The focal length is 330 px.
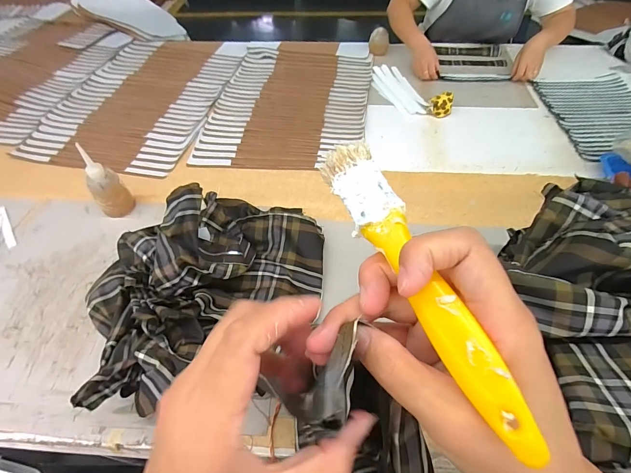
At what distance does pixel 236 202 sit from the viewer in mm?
685

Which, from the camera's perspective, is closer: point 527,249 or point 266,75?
point 527,249

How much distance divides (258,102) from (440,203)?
23.25 inches

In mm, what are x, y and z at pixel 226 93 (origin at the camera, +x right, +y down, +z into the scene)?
(-261, -419, 974)

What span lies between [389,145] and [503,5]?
0.616 m

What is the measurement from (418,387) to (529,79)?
3.698 ft

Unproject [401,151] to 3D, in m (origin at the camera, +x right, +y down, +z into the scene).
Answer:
(0.214, -0.210, 0.825)

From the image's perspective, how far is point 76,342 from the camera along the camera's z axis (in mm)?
535

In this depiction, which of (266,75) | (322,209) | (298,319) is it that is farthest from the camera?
(266,75)

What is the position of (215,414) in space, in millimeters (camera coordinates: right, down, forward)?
(-38, 68, 126)

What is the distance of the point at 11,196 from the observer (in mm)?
735

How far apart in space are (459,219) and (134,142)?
0.811 meters

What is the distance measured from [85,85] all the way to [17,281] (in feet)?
2.232

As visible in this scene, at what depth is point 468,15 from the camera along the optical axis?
1.037 metres

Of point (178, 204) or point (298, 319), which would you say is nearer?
point (298, 319)

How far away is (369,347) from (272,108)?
0.902m

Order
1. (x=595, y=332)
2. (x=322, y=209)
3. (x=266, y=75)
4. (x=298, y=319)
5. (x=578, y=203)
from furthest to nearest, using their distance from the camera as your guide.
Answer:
(x=266, y=75) > (x=322, y=209) > (x=578, y=203) > (x=595, y=332) > (x=298, y=319)

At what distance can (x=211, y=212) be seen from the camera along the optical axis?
2.035 feet

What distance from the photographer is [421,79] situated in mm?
1005

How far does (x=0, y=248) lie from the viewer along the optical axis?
0.652 meters

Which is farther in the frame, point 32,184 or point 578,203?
point 32,184

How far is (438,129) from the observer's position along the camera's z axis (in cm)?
88.0

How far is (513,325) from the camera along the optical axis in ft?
0.427
